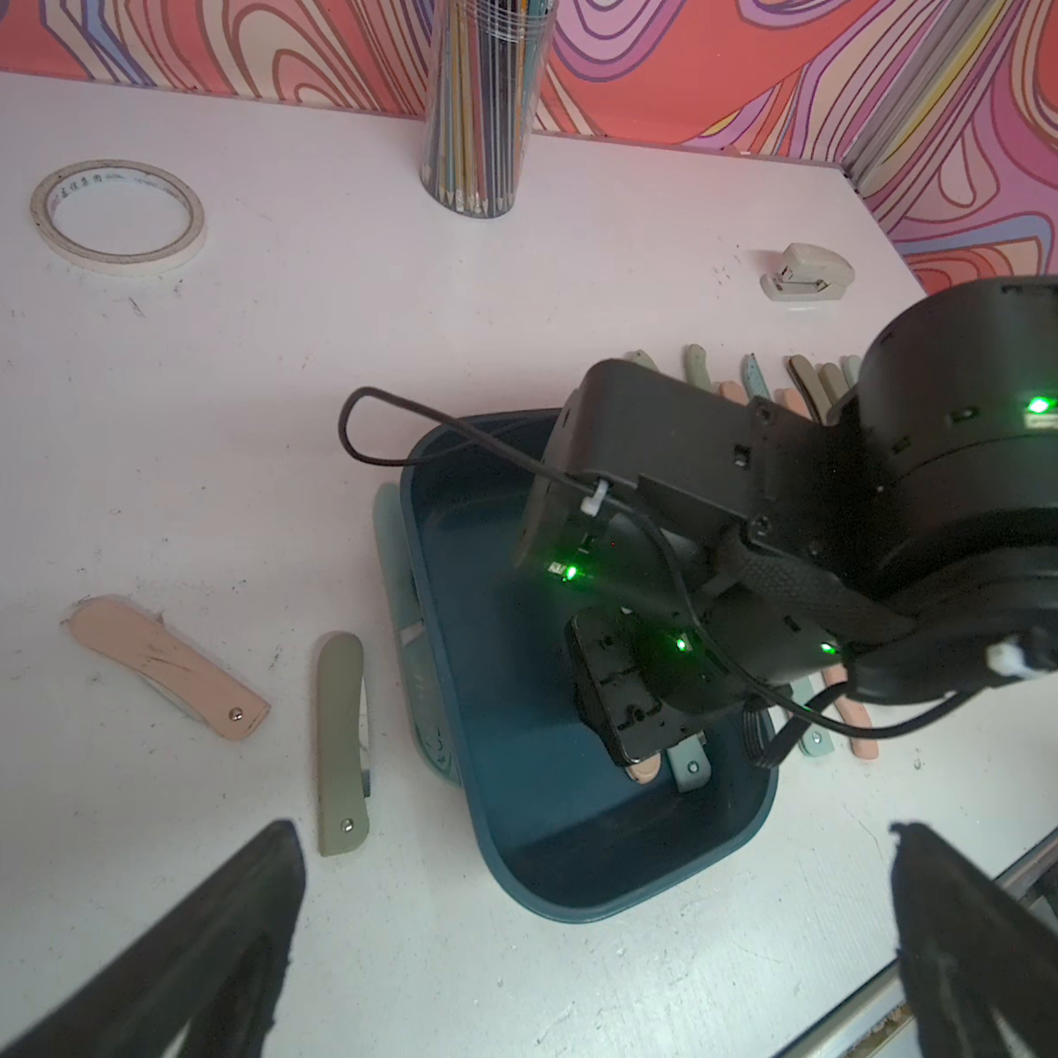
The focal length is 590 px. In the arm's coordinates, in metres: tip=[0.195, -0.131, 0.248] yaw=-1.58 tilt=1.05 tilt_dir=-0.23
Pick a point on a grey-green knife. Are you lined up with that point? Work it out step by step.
Grey-green knife: pixel (341, 742)
Spot straight below the gripper: (417, 887)
Offset right in the picture ≈ -0.046 m
Offset up in the picture ≈ 0.059 m
Picture right, in the arm's axes = (cos(yaw), sin(yaw)) = (cos(-1.58), sin(-1.58)) = (-0.009, -1.000)
Picture up, in the arm's axes = (-sin(yaw), cos(yaw)) = (1.000, -0.009)
Move = offset right × picture right + offset up × picture up = -0.046 × (-0.009, -1.000) + 0.059 × (1.000, -0.009) = (0.059, 0.045) m
Target = tip + move = (0.195, -0.131) + (0.059, 0.045) = (0.254, -0.086) m
Distance to move = √(0.059² + 0.045²) = 0.074 m
Lined up (within 0.02 m)? 0.074 ≥ 0.02, so no
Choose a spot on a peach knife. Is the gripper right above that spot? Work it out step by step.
Peach knife: pixel (165, 663)
Spot straight below the gripper: (417, 887)
Offset right in the picture ≈ -0.131 m
Offset up in the picture ≈ 0.087 m
Picture right, in the arm's axes = (cos(yaw), sin(yaw)) = (cos(-1.58), sin(-1.58)) = (-0.009, -1.000)
Picture up, in the arm's axes = (-sin(yaw), cos(yaw)) = (1.000, -0.009)
Move = offset right × picture right + offset up × picture up = -0.131 × (-0.009, -1.000) + 0.087 × (1.000, -0.009) = (0.088, 0.130) m
Target = tip + move = (0.195, -0.131) + (0.088, 0.130) = (0.283, -0.001) m
Distance to move = √(0.088² + 0.130²) = 0.157 m
Lined up (within 0.02 m)? 0.157 ≥ 0.02, so no
